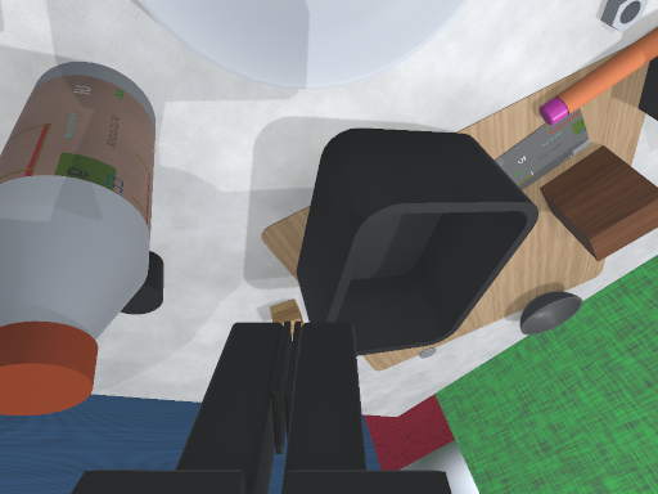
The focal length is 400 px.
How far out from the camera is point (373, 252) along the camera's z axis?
0.350m

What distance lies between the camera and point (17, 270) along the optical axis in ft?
0.382

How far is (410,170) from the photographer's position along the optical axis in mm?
233

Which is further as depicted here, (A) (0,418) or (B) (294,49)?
(A) (0,418)

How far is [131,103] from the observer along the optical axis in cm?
19.0

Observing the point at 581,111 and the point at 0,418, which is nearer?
the point at 581,111

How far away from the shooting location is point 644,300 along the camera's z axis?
0.656 metres

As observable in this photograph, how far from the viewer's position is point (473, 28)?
232mm

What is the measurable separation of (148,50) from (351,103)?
114 mm

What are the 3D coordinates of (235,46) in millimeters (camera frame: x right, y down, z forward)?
(-44, -94, 188)

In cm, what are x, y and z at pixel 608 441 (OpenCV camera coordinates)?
(44.1, 30.7, 63.3)

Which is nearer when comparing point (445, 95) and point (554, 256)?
point (445, 95)

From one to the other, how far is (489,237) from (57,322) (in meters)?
0.257

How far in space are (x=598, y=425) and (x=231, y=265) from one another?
667 mm

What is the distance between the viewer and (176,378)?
424 mm

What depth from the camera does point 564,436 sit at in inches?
26.66

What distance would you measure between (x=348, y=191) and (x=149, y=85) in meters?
0.118
